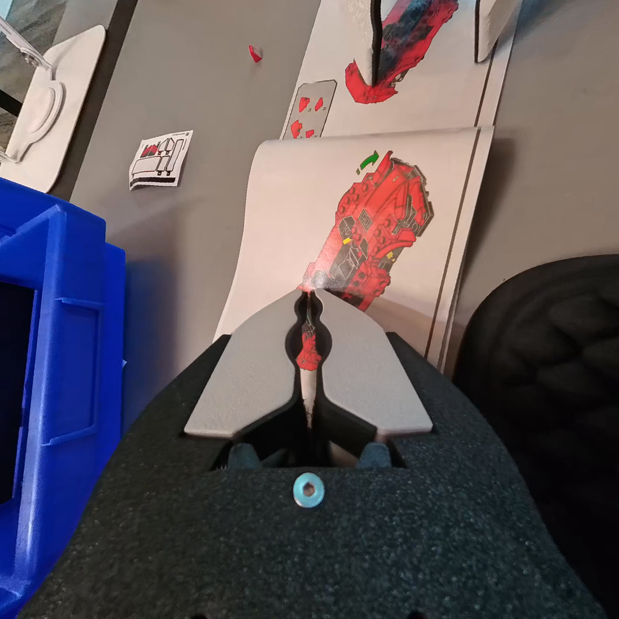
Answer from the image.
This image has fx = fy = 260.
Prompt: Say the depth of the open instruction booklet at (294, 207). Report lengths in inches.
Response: 6.0 inches.

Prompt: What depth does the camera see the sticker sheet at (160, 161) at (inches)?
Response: 8.9 inches.

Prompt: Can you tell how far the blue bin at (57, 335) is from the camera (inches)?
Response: 5.7 inches.

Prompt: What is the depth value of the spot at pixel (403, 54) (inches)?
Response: 6.1 inches.

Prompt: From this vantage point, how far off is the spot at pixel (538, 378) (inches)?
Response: 3.6 inches.

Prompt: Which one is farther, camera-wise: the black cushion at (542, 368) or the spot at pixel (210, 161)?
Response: The spot at pixel (210, 161).

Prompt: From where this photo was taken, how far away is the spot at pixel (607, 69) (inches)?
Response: 4.6 inches.

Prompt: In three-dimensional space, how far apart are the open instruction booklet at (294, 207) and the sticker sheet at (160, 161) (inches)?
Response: 6.2 inches.

